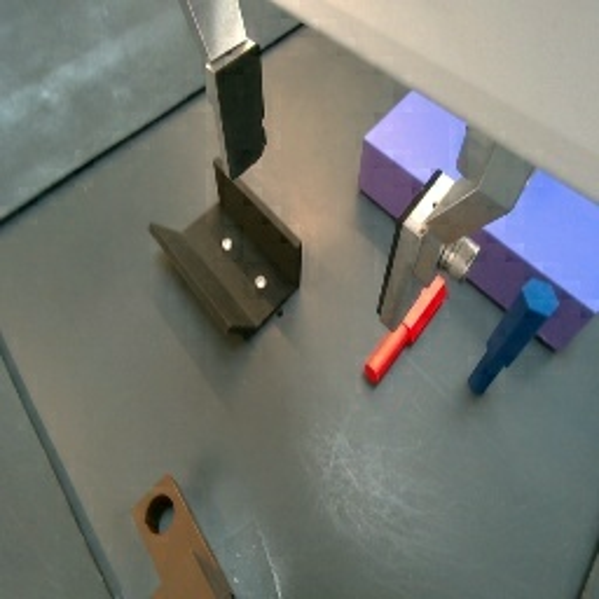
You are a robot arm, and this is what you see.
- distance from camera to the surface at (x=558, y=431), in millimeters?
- 299 mm
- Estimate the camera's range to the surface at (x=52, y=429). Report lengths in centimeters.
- 29.9 cm
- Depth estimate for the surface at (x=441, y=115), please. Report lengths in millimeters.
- 393 mm
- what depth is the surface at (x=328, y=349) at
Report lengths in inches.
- 13.1 in
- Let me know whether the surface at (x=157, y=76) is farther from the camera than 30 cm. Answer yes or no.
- yes
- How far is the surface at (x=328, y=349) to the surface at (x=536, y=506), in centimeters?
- 18.3 cm
